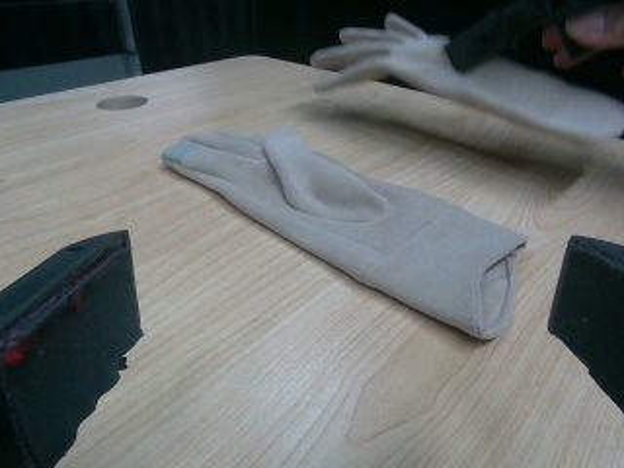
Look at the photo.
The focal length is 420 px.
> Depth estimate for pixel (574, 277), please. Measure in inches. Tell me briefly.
Close to 3.3 inches.
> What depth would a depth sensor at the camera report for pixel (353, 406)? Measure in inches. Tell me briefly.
Pixel (353, 406) sits about 5.8 inches away.
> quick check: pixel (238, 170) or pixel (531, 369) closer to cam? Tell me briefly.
Pixel (531, 369) is closest.
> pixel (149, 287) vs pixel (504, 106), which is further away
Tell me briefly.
It's pixel (504, 106).
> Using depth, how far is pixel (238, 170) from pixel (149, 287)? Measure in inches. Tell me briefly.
It comes to 4.1 inches.
